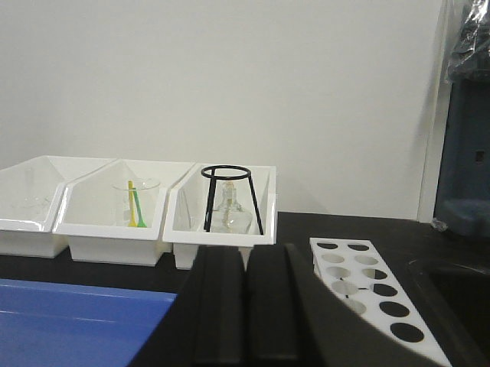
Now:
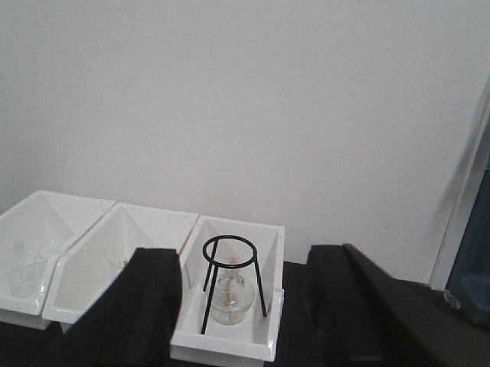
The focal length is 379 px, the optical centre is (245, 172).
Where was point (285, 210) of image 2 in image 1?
[275, 159]
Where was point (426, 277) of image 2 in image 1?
[413, 214]
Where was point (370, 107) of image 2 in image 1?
[343, 51]
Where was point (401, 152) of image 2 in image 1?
[375, 90]
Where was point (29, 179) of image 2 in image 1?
[33, 153]
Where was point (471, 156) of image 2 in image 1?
[436, 87]
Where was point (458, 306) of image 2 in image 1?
[445, 227]
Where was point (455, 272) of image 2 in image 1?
[439, 200]
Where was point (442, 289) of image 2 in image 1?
[430, 220]
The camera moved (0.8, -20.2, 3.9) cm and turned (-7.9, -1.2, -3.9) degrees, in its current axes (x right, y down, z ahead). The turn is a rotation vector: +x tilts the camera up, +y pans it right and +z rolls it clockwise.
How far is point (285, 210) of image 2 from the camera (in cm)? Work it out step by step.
Match in image 1: (275, 159)
Lens distortion: small
Without the rotation = (275, 159) rotated by (7.9, 1.2, 3.9) degrees = (286, 108)
Parallax in y = 108 - 210 = -102 px
Pixels from centre = 108 - 172 = -64 px
Depth = (focal length × move down - pixels from centre × move ahead) / parallax = (379 × (-20.2) - (-64) × 3.9) / (-102) = (-7655.8 - (-249.6)) / (-102) = -7406.2 / (-102) = 72.6 cm
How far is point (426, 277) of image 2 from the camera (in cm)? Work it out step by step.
Match in image 1: (413, 214)
Lens distortion: small
Without the rotation = (413, 214) rotated by (7.9, 1.2, 3.9) degrees = (420, 173)
Parallax in y = 173 - 277 = -104 px
Pixels from centre = 173 - 172 = 1 px
Depth = (focal length × move down - pixels from centre × move ahead) / parallax = (379 × (-20.2) - 1 × 3.9) / (-104) = (-7655.8 - 3.9) / (-104) = -7659.7 / (-104) = 73.7 cm
